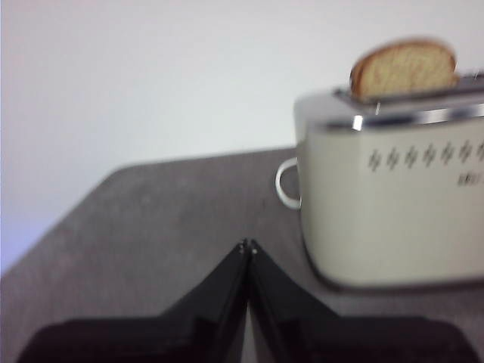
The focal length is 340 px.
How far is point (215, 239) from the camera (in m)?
0.48
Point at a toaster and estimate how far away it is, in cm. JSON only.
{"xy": [393, 205], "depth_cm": 28.7}
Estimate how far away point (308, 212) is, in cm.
35.9
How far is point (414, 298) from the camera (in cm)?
33.0
